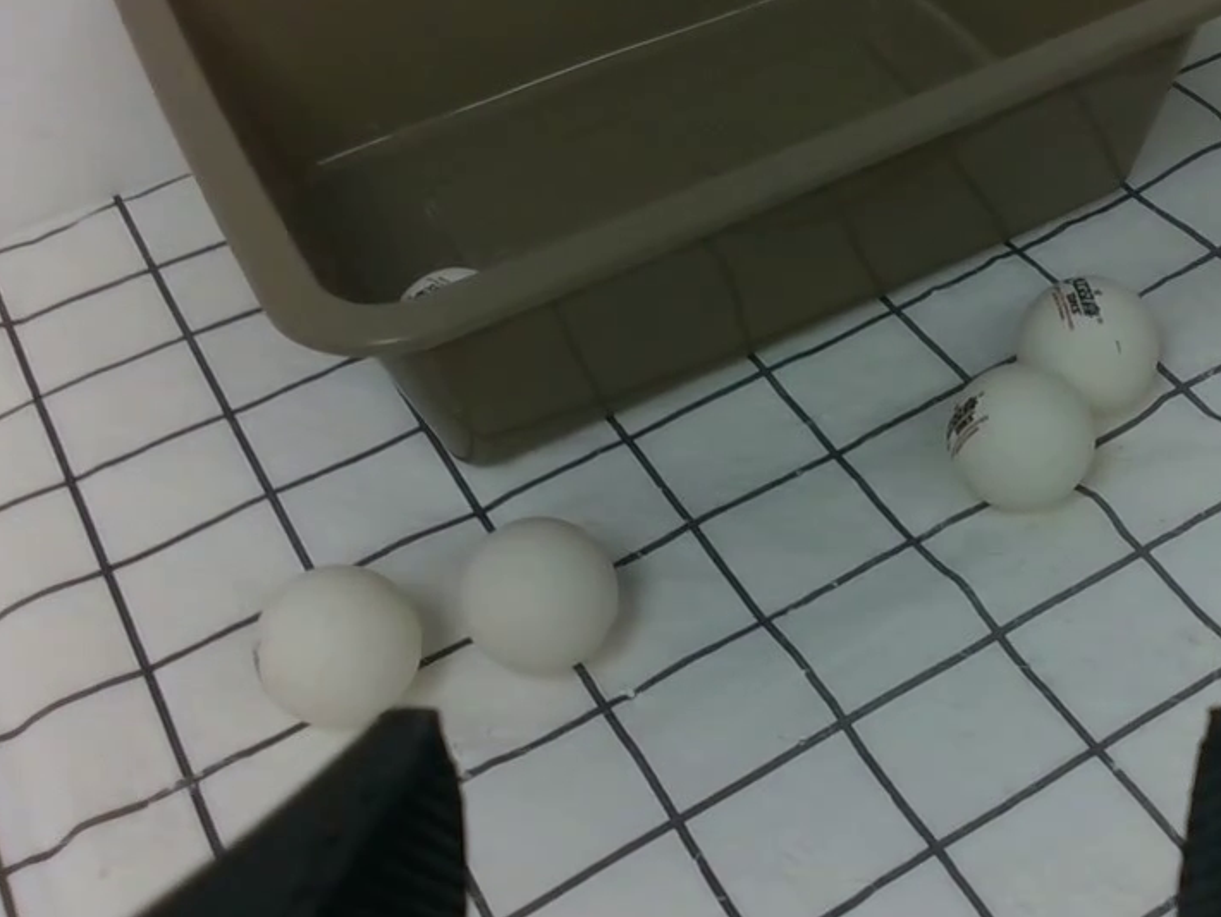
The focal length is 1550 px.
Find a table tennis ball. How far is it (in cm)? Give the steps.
Position in the image: (542, 592)
Edge pixels: (469, 561), (609, 631)
Span in the image = √((609 − 469)² + (631 − 561)²) = 157 px
Real span ≈ 3.9 cm
Depth = focal length × real span / span in the image = 1550 × 3.9 / 157 = 38.5 cm
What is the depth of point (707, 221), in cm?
37.7
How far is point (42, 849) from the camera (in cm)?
37.7
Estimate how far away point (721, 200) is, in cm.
38.0
